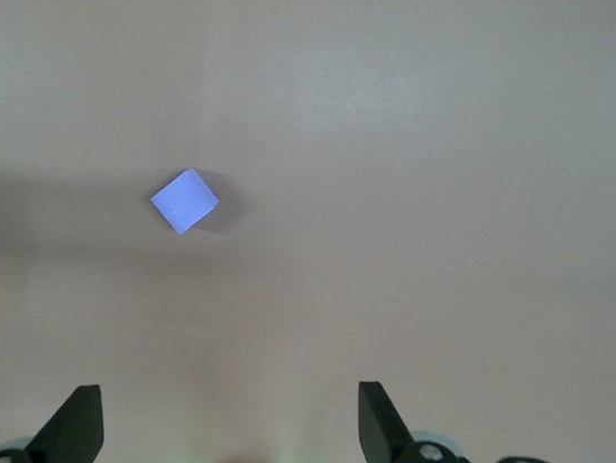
### To tow the blue block located at <185, 199> further from the centre of the photo, which side of it should the rope be tied to, left or right?
Left

### To get the blue block located at <185, 199> out of the picture by the shortest sideways route, do I slide it left or right?
Left

